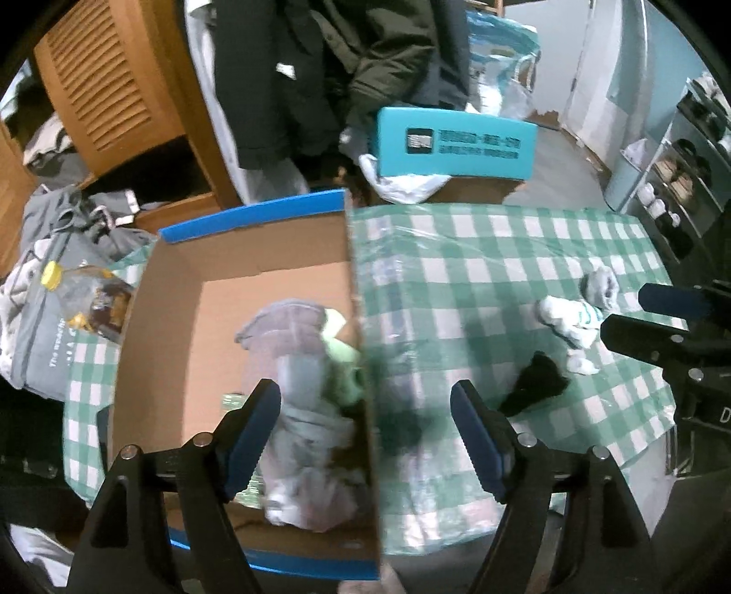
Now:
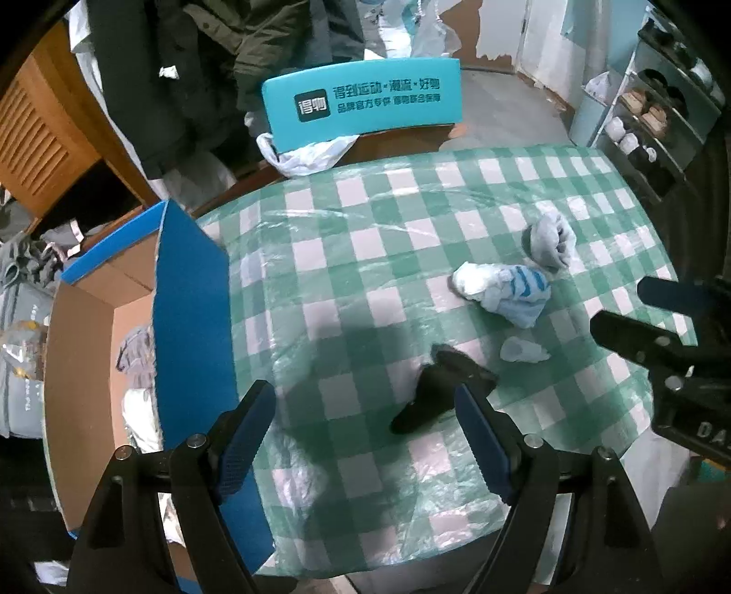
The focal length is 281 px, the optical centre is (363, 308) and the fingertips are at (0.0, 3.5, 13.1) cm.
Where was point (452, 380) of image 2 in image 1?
[550, 376]
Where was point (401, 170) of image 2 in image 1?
[499, 216]
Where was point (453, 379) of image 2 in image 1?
[551, 376]
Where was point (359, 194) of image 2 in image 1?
[469, 229]
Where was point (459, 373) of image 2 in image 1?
[550, 372]
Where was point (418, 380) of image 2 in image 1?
[518, 378]
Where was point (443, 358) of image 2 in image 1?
[541, 361]
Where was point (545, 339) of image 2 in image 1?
[594, 359]
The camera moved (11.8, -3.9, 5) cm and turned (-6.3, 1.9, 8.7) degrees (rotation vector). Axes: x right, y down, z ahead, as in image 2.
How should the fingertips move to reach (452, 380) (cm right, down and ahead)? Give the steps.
Same point in image 1: (550, 376)
Lens distortion: too large to triangulate
Estimated depth ≈ 19.6 cm
Right of the camera ≈ 6.5 cm
Down from the camera ≈ 5.4 cm
Offset = (right, down, depth) - fingertips = (6.5, 5.4, 19.6) - (0.0, 3.5, 13.1) = (6.5, 1.9, 6.5) cm
If I closed now, would that point be between the fingertips? no
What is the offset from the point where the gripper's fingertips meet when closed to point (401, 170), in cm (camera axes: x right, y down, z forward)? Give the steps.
Same point in image 1: (499, 216)
Lens distortion: too large to triangulate
Estimated depth ≈ 29.7 cm
Right of the camera ≈ 4.4 cm
Down from the camera ≈ -16.1 cm
Offset = (right, down, depth) - fingertips = (4.4, -16.1, 29.7) - (0.0, 3.5, 13.1) = (4.4, -19.6, 16.6) cm
If I closed now, would that point be between the fingertips? no
